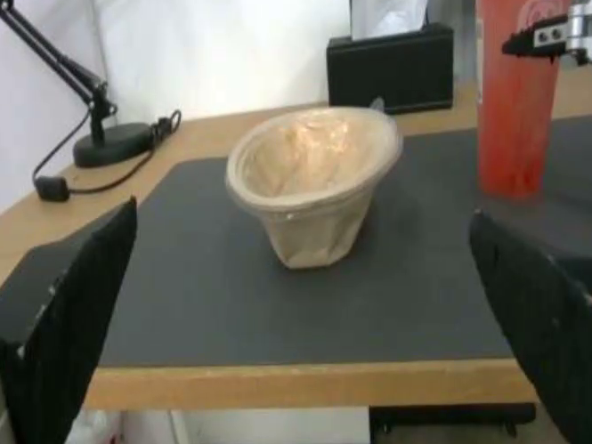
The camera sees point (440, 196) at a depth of 44.6 cm.
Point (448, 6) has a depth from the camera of 262.3 cm.
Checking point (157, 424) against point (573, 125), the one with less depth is point (573, 125).
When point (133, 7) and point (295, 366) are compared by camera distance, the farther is point (133, 7).
